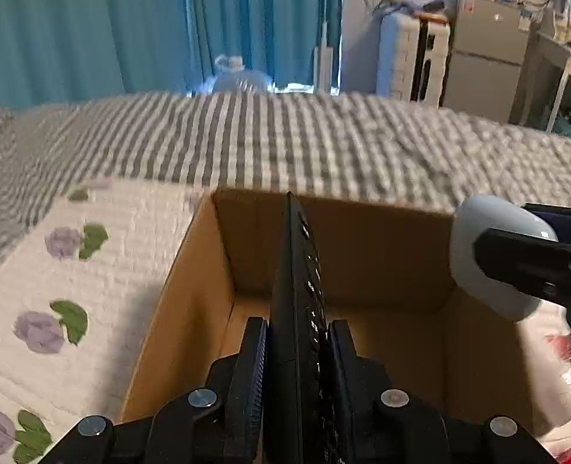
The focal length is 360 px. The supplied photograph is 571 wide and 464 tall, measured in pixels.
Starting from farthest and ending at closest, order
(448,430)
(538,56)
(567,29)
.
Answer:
1. (538,56)
2. (567,29)
3. (448,430)

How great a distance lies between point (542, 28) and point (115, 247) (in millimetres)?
2245

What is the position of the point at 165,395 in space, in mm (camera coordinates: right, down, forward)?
(-62, 83, 165)

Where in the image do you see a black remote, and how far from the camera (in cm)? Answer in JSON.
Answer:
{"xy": [301, 306], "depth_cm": 10.6}

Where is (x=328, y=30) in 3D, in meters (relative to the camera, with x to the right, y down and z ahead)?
(0.239, -1.167, 1.866)

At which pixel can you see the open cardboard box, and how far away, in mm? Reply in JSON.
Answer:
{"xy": [192, 283], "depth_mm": 204}

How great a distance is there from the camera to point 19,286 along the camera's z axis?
26.3 cm

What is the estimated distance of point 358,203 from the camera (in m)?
0.217

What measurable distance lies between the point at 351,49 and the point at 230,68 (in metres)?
0.837

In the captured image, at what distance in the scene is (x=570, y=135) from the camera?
4.780 ft

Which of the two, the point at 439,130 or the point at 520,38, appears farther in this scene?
the point at 520,38

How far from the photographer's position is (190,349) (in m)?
0.200

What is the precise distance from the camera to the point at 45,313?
0.255 metres

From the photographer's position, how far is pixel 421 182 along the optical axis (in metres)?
0.373

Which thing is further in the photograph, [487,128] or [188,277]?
[487,128]

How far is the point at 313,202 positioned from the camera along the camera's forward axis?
0.732 ft

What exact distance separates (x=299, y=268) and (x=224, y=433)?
0.064 metres

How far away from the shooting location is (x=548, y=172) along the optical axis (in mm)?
413

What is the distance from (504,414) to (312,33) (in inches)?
84.77
